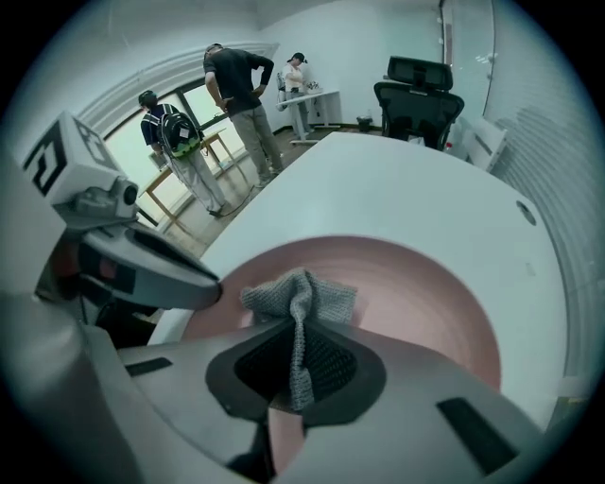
Does the plate at (417, 285) sit beyond the 6 inches mark from the camera?
no
Determine the distance from the white tabletop at (406, 179) to pixel (343, 187). A rough figure will do.
4 inches
So how far is the grey cloth at (301, 298) from the plate at (417, 285)? A rough figure will do.
4 inches
what is distance of the grey cloth at (301, 298) to the camera
A rough figure will do.
4 inches
Which is further off, pixel (291, 113) or the white tabletop at (406, 179)?
pixel (291, 113)
which is deeper pixel (198, 219) or pixel (313, 129)
pixel (313, 129)
Which is nearest the camera out of pixel (343, 187) and pixel (405, 305)?
pixel (405, 305)
Which is the far one, pixel (294, 187) or pixel (226, 219)?
pixel (226, 219)
